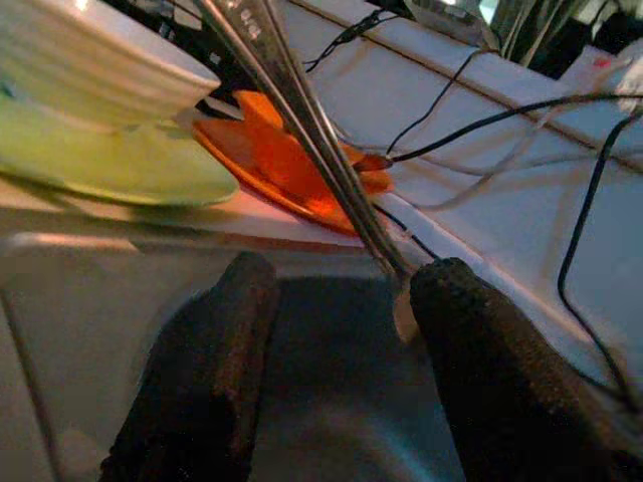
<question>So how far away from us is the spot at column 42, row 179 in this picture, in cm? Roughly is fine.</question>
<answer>18</answer>
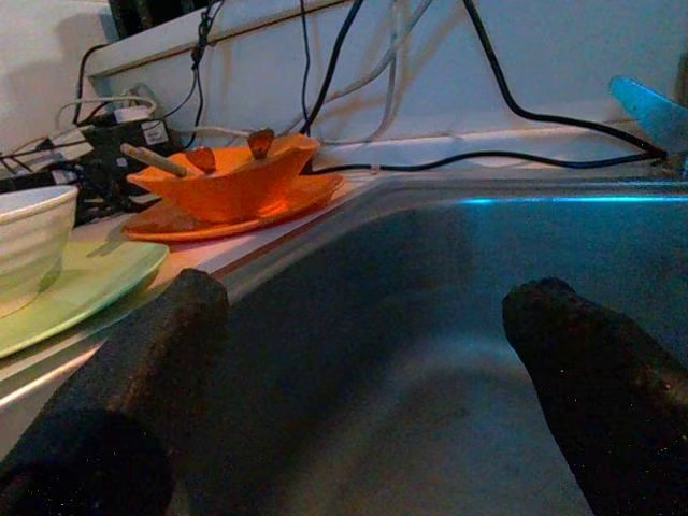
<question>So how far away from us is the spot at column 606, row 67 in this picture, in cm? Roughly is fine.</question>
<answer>37</answer>
